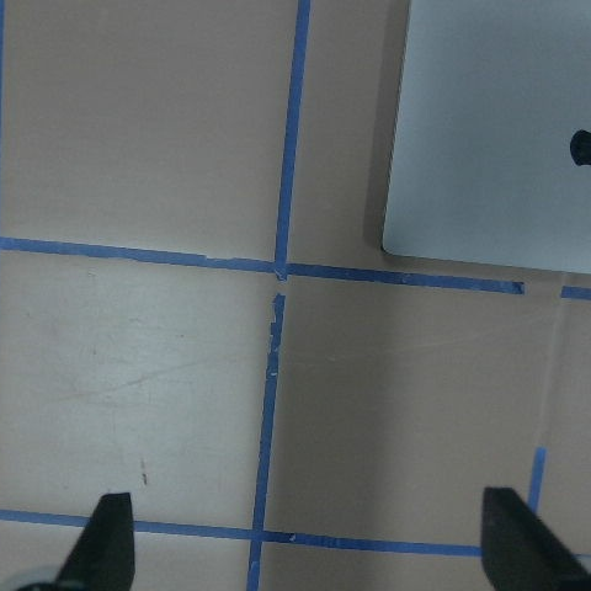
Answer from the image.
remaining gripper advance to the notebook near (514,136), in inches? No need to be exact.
12 in.
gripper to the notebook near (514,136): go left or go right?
Right.
